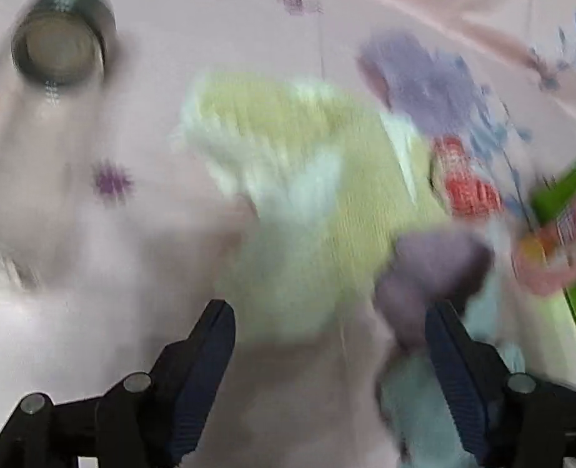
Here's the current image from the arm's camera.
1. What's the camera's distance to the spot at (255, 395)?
roughly 162 mm
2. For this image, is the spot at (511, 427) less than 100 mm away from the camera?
yes
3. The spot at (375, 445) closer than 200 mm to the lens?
yes
